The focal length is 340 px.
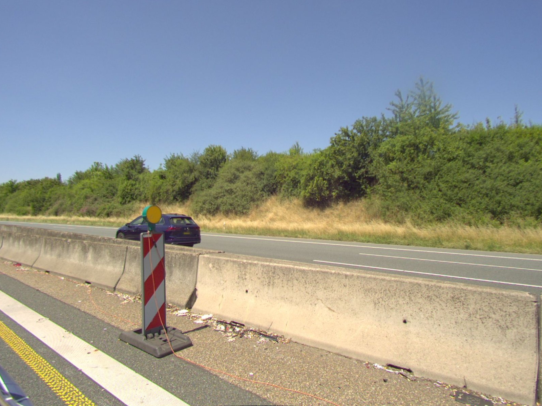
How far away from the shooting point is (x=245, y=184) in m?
37.1

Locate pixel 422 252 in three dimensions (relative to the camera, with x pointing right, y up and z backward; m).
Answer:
(7.02, -2.22, -15.91)

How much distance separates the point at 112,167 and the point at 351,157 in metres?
53.8

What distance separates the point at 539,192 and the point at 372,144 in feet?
43.1

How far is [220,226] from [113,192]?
53591 mm

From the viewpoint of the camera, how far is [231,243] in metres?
10.5

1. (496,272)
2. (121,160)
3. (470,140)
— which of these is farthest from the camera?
(121,160)

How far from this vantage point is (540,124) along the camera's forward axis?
23703 mm

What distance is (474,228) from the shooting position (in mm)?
19788

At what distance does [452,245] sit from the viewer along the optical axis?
18227mm

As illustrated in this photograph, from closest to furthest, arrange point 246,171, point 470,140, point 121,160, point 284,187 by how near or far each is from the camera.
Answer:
point 470,140
point 284,187
point 246,171
point 121,160

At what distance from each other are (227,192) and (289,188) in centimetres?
760

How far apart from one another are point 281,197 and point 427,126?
14400mm

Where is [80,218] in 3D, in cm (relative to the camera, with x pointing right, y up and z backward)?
(-3207, -260, -5612)

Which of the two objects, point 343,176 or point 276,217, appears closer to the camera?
point 343,176

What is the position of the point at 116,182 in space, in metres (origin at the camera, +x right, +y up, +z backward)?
(-28.05, 3.66, -60.44)

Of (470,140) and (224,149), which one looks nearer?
(470,140)

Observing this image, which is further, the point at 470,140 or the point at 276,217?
the point at 276,217

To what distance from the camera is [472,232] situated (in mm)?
18213

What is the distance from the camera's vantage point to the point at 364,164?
28.5 m

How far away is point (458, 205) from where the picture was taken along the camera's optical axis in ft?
69.2

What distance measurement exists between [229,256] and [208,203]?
87.5 ft

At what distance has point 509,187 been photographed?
20.6 m
